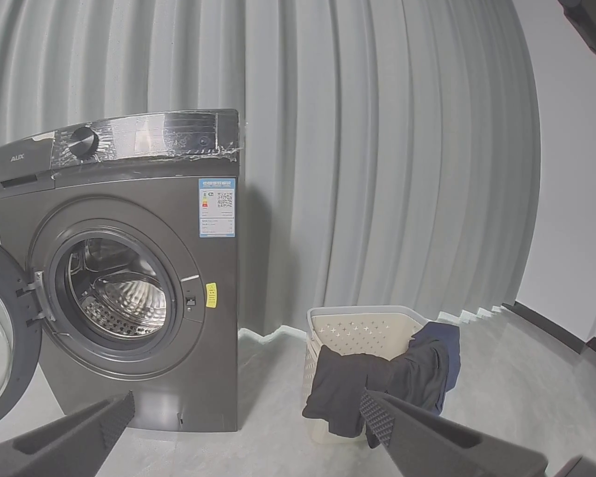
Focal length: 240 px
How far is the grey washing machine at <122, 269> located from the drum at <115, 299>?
11.1cm

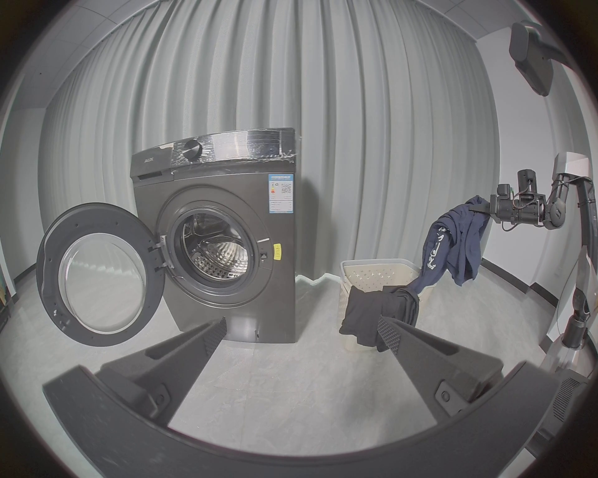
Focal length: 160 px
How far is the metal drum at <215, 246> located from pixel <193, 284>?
30.5cm

